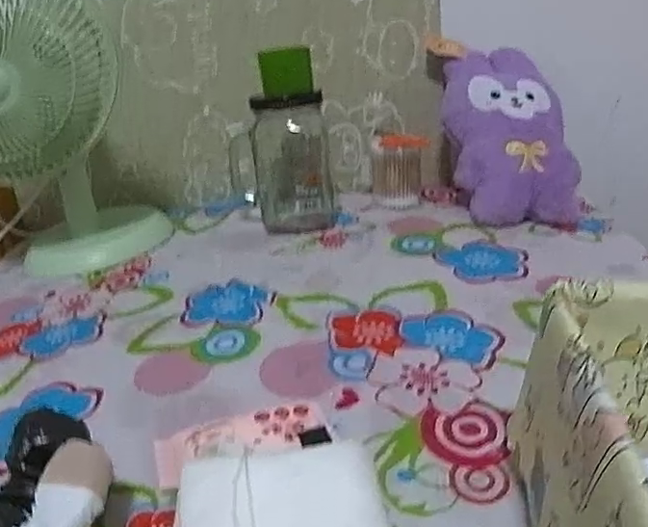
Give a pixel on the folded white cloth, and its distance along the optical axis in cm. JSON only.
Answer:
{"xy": [283, 518], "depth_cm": 22.0}

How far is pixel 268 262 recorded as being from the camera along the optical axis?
0.533m

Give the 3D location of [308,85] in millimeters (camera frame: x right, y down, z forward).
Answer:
(-12, -174, 560)

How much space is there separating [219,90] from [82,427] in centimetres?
49.6

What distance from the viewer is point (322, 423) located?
0.994 ft

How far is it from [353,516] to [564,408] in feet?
0.312

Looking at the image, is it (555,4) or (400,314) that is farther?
(555,4)

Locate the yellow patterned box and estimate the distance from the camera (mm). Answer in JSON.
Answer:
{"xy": [591, 450], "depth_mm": 151}

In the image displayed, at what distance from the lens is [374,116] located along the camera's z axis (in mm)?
693

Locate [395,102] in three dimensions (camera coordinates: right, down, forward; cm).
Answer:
(8.6, -19.4, 68.9)

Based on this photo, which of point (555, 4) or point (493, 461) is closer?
point (493, 461)

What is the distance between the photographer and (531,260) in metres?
0.499

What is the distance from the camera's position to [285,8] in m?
0.647

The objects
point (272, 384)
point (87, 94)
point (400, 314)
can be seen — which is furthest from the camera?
point (87, 94)

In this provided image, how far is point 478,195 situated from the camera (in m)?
0.586

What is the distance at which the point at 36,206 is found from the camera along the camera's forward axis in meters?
0.726

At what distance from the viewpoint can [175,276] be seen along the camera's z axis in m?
0.521

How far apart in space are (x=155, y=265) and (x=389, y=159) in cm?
26.5

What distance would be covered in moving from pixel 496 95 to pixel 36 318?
0.500 meters
